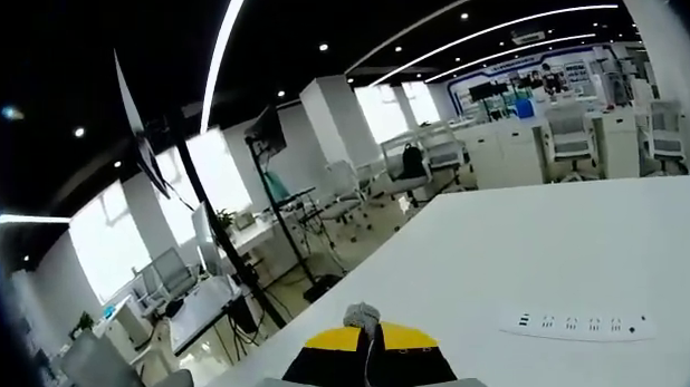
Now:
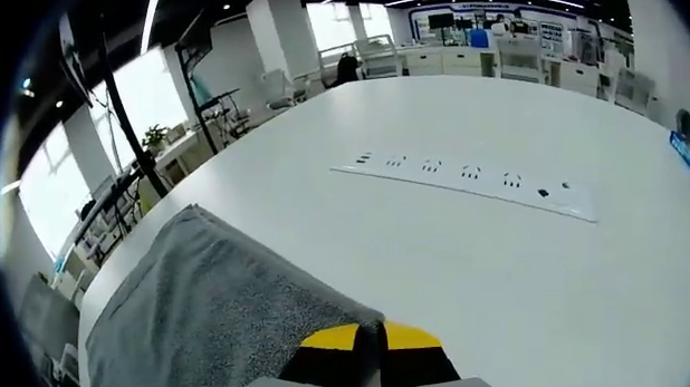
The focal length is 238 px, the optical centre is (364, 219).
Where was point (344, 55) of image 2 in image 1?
[407, 145]
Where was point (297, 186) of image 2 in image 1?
[481, 350]
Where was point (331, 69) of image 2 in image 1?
[394, 160]
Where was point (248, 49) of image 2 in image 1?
[305, 136]
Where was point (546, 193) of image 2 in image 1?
[633, 329]
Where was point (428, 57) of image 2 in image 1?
[485, 140]
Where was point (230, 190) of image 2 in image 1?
hidden
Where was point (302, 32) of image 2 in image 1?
[356, 120]
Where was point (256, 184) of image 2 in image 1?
hidden
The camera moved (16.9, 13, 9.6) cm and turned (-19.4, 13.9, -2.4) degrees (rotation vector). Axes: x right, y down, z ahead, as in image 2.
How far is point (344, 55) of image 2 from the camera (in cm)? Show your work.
In image 1: (407, 145)
Lens distortion: too large to triangulate
Depth by eye ≈ 217.1 cm
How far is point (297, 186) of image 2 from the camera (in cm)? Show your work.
In image 1: (481, 350)
Lens distortion: too large to triangulate
Depth by eye ≈ 27.1 cm
